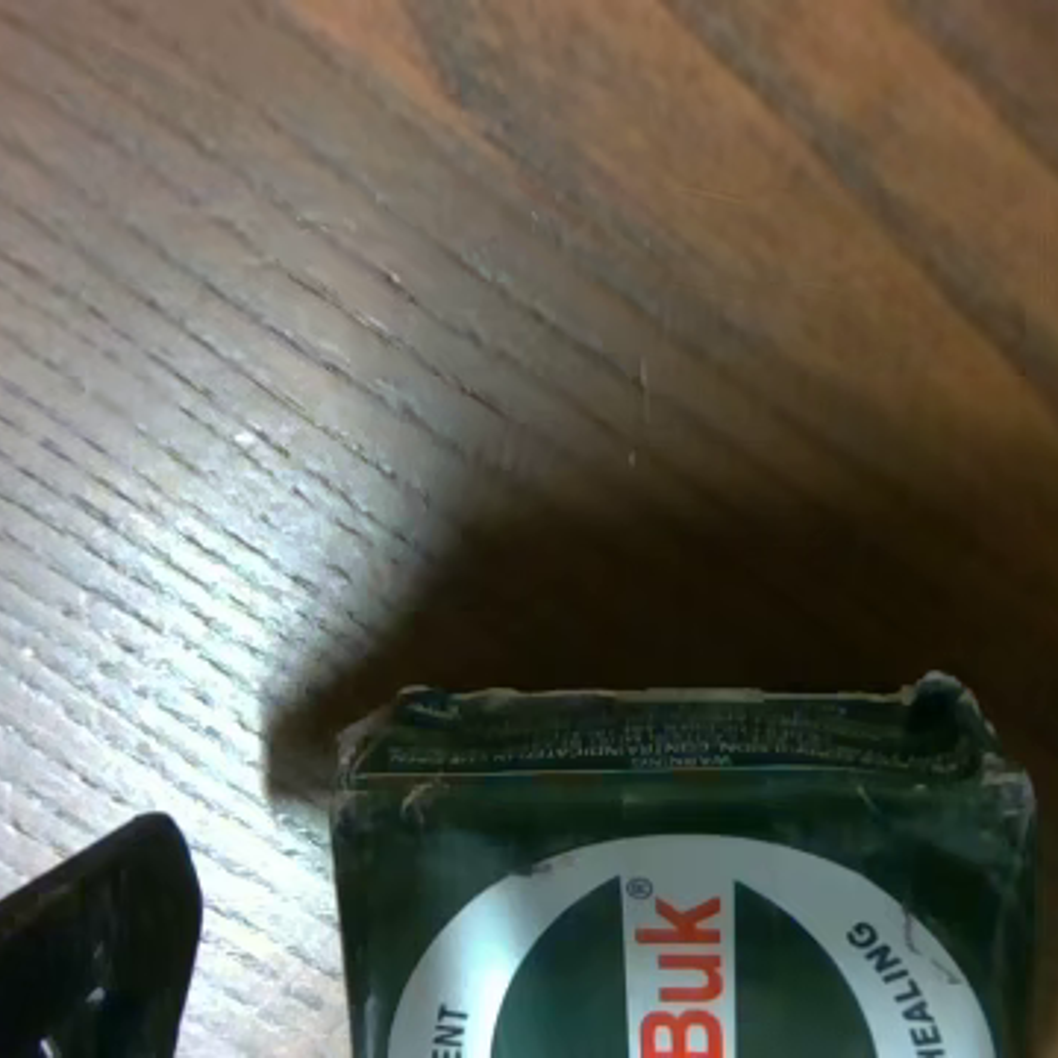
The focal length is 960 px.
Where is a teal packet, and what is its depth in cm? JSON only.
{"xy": [665, 871], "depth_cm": 8.2}
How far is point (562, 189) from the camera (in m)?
0.093
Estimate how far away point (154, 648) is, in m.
0.106
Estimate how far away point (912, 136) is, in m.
0.091
